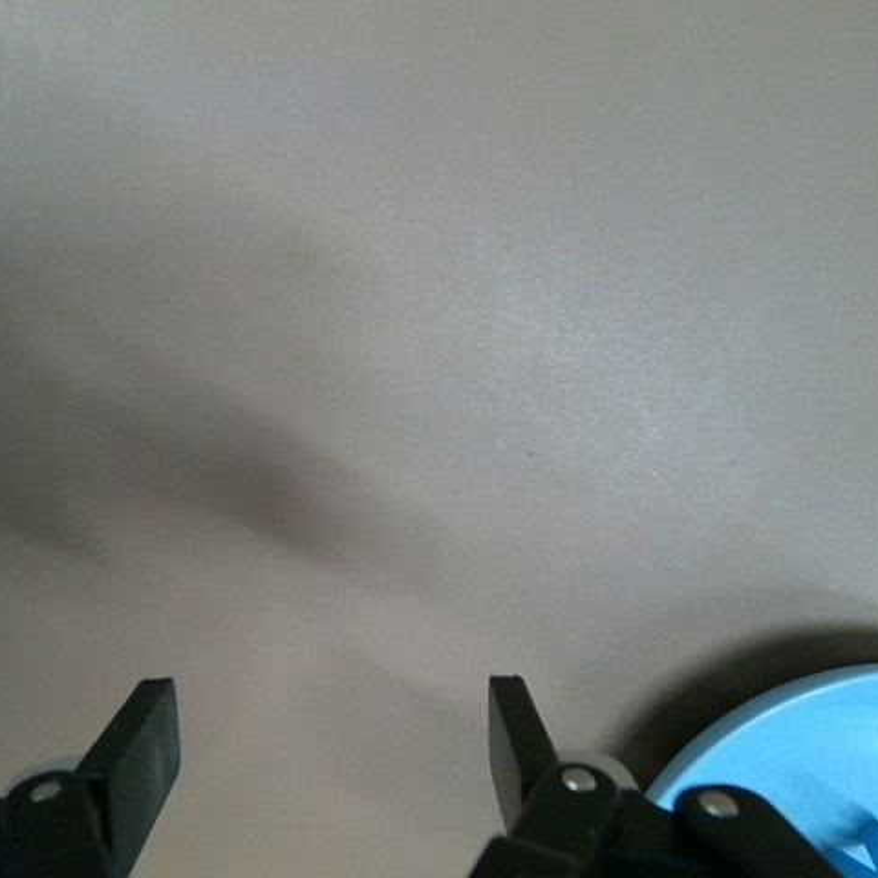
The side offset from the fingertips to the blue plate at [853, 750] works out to 7.3 in to the right.
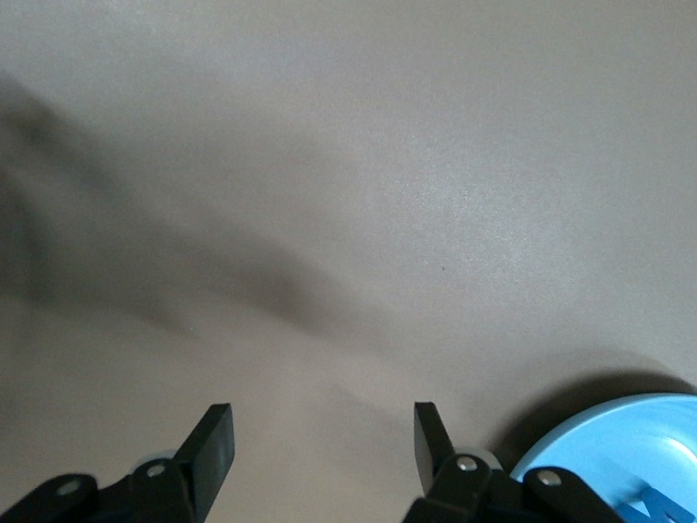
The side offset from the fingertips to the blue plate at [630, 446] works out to 7.2 in to the right.
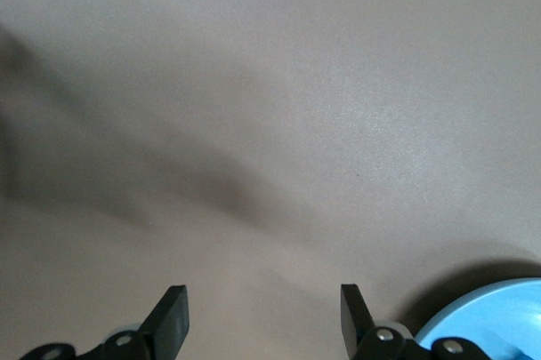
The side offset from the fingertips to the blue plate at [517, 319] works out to 7.4 in to the right.
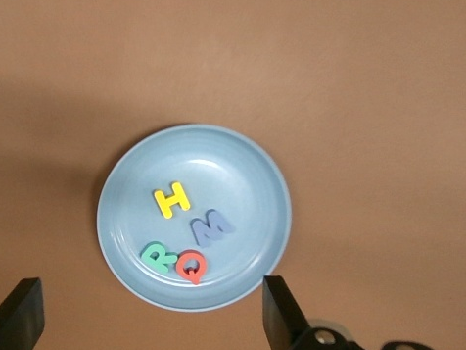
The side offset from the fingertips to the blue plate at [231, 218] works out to 2.7 in to the right.
